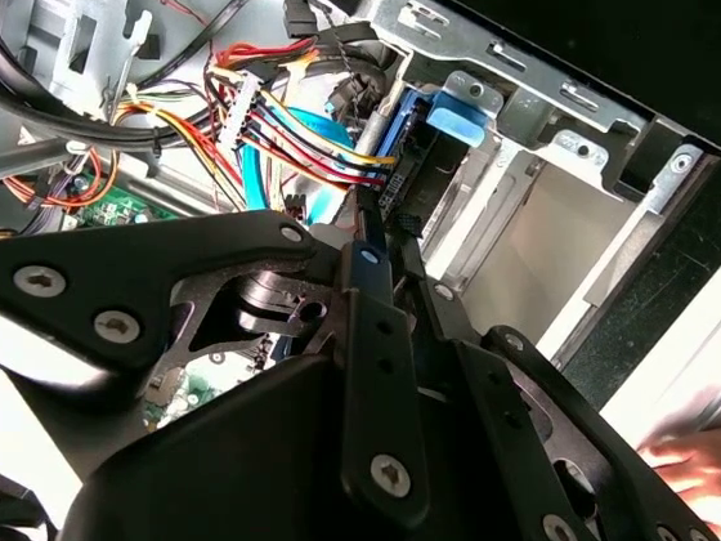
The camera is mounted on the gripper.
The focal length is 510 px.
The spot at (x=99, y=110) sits 10.0 inches from the camera.
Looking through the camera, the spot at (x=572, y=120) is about 5.9 inches away.
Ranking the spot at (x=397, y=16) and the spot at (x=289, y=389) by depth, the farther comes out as the spot at (x=397, y=16).
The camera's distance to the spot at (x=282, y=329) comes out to 4.4 inches.
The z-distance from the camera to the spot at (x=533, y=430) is 3.4 inches.
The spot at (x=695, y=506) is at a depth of 13.5 inches.
